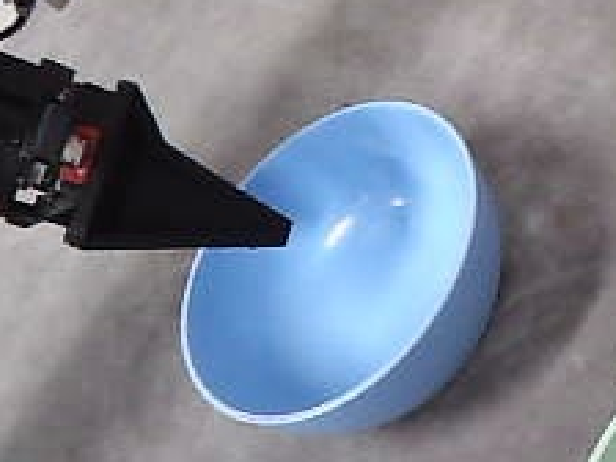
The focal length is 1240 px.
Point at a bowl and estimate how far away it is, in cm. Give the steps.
Location: (334, 331)
Endpoints: (256, 424), (448, 125)
Span in the image = √((448 − 256)² + (424 − 125)²) = 355 px
True span ≈ 12.9 cm
Depth = focal length × true span / span in the image = 1240 × 12.9 / 355 = 45.1 cm
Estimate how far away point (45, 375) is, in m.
0.609
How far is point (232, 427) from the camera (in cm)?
51.9
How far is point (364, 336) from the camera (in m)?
0.488
